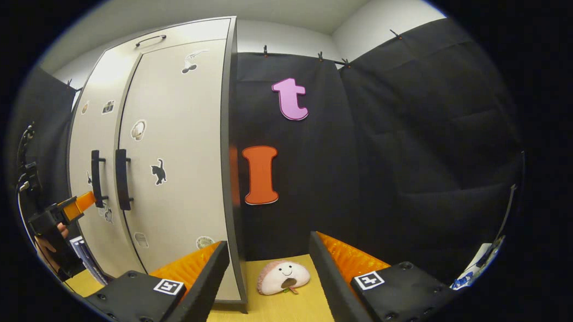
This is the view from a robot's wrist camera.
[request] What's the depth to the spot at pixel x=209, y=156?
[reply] Roughly 302 mm from the viewpoint.
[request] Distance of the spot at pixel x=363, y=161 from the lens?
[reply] Roughly 899 mm from the viewpoint.
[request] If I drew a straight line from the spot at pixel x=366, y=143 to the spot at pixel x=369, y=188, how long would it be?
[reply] The distance is about 274 mm.
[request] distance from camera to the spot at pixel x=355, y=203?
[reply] Depth: 946 mm.
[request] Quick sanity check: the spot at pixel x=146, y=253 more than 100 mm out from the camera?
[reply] yes
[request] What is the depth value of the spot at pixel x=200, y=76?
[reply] The camera is 303 mm from the spot at pixel x=200, y=76.
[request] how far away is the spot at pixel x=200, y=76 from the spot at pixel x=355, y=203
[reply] Around 1002 mm, point to point.
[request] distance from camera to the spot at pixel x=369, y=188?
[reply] Roughly 854 mm.
